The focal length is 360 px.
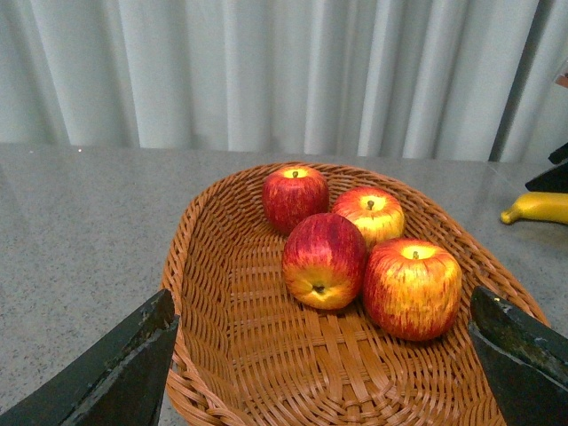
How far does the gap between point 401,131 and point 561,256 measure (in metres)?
0.350

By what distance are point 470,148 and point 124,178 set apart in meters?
0.600

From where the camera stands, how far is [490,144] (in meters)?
0.640

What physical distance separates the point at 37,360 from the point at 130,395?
0.794ft

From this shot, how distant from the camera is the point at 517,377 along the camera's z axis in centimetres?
7.8

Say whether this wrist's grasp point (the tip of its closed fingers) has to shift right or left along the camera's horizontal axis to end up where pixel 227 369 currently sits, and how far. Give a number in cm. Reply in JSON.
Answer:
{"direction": "left", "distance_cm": 4.6}

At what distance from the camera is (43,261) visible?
0.357 m

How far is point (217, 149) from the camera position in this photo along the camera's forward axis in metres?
0.686

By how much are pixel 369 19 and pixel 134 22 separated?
0.370m

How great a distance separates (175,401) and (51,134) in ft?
2.336

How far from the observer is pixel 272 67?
607mm

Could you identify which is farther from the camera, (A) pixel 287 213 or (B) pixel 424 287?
(A) pixel 287 213

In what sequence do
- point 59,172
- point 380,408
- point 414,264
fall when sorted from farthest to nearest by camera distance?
point 59,172, point 414,264, point 380,408

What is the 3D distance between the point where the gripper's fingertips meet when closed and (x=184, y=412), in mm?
102

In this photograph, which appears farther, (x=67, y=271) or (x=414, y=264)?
(x=67, y=271)

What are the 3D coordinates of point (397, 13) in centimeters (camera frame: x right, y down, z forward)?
(17.4, -31.3, 53.8)

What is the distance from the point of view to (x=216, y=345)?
9.36 inches

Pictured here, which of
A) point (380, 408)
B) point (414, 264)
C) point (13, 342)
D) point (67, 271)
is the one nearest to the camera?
point (380, 408)

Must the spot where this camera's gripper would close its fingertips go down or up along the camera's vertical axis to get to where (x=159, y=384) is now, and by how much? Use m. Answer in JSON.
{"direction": "down", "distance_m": 0.020}

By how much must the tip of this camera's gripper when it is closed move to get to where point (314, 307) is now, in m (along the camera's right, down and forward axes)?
(0.016, 0.052, 0.189)

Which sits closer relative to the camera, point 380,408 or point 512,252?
point 380,408

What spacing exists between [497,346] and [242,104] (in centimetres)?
58.8

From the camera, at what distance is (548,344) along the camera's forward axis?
2.97 inches

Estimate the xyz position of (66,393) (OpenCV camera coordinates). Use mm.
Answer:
(-38, 31, 62)

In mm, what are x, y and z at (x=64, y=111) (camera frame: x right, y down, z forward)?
(-391, -190, 625)

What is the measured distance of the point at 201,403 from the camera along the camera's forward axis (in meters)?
0.161

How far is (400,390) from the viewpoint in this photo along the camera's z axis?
8.96 inches
